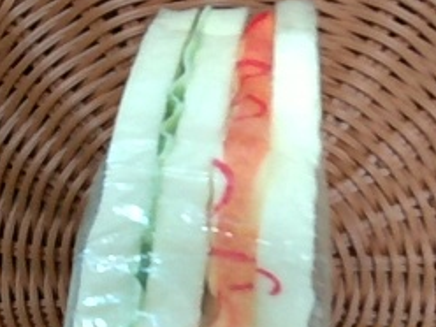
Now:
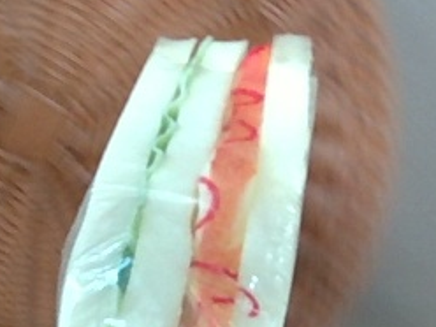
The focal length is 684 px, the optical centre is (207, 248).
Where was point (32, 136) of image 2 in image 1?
hidden
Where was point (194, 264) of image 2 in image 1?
moved
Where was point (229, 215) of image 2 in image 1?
moved
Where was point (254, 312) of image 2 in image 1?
moved
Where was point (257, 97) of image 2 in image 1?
moved
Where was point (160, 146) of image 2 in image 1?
moved
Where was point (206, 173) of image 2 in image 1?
moved
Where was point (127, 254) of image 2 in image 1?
moved
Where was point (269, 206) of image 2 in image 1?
moved
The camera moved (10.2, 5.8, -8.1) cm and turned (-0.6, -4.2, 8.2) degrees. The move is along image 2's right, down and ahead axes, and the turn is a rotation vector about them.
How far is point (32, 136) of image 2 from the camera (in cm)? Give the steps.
Same point in image 1: hidden, so can't triangulate
Estimated depth ≈ 31.0 cm
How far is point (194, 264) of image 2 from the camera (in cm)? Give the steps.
Same point in image 1: it moved, so can't triangulate
Estimated depth ≈ 13.6 cm
